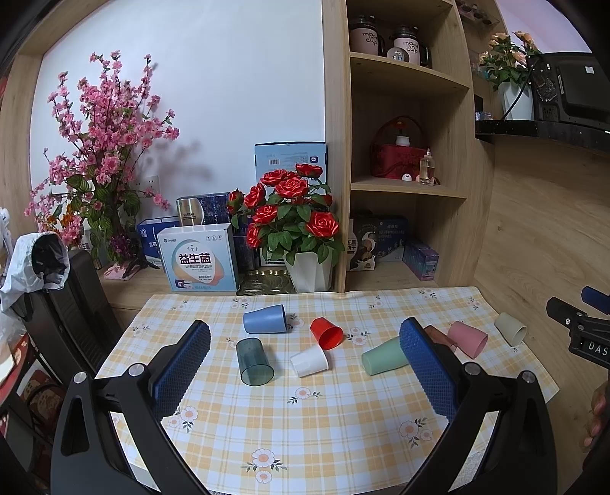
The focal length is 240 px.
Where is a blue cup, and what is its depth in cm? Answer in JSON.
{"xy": [267, 320], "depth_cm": 56.6}
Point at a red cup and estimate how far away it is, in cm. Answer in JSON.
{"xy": [329, 336], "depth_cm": 55.7}
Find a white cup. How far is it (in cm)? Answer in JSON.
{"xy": [310, 361], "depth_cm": 44.9}
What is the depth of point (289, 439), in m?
0.322
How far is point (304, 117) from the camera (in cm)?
85.9
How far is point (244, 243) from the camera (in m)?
0.906
